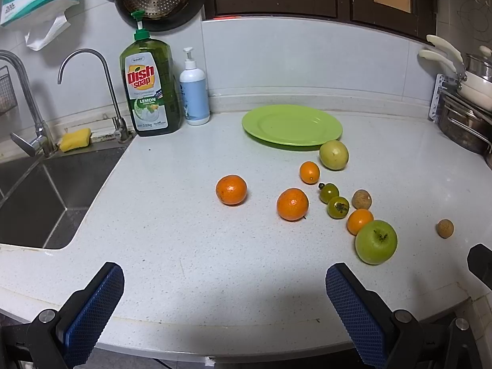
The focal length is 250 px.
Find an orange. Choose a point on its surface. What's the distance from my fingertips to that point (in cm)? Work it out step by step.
Where the fingertips would meet: at (224, 258), depth ≈ 13.1 cm
Orange: at (292, 203), depth ≈ 28.7 cm
Ahead = object depth − fingertip depth = 28.7 − 13.1 = 15.6 cm
Right of the fingertips ≈ 8.2 cm
Down from the fingertips ≈ -2.4 cm
Straight-line distance = √(ahead² + right² + down²) = √(15.6² + 8.2² + (-2.4)²) = 17.8 cm
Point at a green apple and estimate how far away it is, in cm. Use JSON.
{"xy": [377, 240], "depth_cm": 21.6}
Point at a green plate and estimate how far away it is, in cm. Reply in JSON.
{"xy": [286, 124], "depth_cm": 52.6}
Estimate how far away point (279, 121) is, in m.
0.54
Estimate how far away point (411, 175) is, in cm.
36.0
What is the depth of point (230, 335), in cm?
20.0
